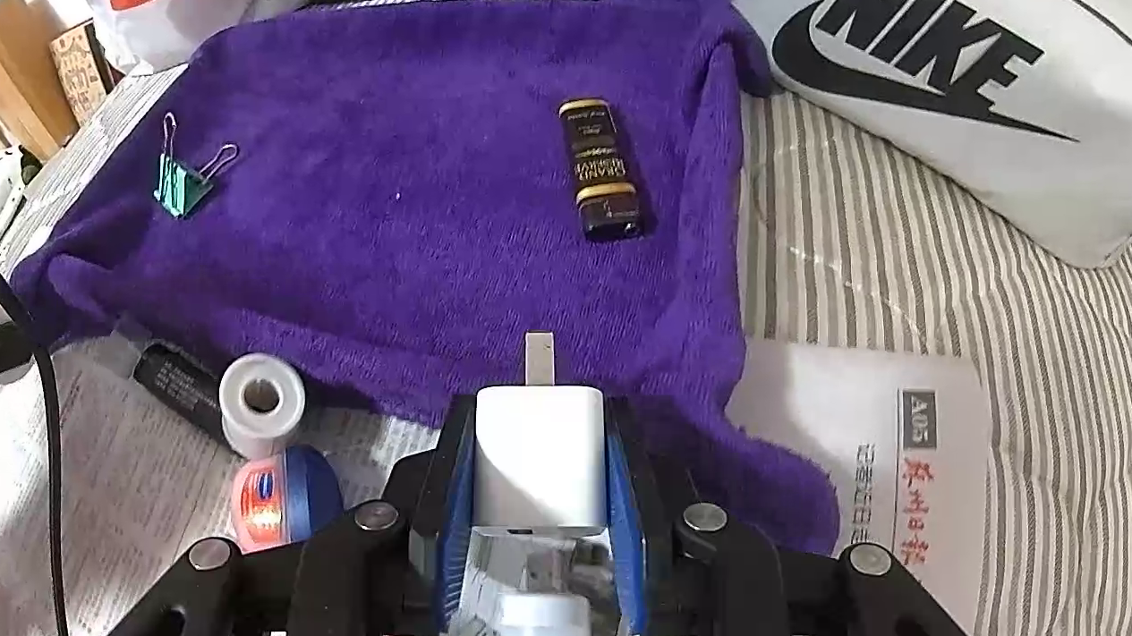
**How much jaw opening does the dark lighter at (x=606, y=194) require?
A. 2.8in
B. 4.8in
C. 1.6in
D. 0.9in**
D

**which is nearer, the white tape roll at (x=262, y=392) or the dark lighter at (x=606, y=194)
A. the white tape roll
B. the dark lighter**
A

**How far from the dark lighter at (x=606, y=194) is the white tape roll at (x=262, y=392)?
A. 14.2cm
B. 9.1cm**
A

